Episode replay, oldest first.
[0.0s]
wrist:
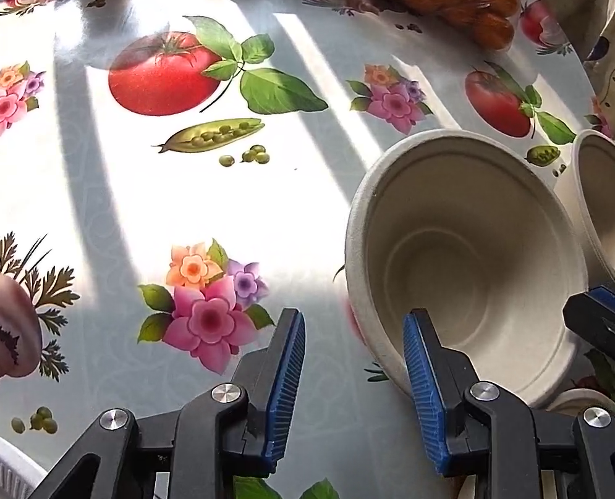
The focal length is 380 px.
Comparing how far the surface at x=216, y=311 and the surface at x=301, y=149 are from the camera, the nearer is the surface at x=216, y=311.
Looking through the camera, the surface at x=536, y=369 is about 5.9 inches away.
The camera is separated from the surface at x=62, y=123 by 6.6 inches.
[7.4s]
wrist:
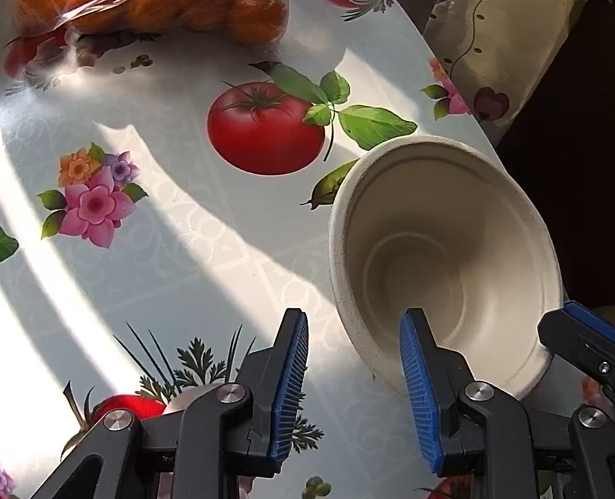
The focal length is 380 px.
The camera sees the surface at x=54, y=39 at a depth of 7.4 inches.
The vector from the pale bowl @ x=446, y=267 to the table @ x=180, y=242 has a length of 5.6 inches.
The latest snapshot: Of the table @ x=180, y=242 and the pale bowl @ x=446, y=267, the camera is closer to the table.
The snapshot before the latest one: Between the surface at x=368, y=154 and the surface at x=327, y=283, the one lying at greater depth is the surface at x=368, y=154.
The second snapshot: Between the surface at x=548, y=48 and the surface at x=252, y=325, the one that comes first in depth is the surface at x=252, y=325.
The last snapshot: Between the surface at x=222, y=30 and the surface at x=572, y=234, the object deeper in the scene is the surface at x=572, y=234.
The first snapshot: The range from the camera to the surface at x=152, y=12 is 8.0 inches.
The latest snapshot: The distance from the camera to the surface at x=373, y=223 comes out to 7.2 inches.
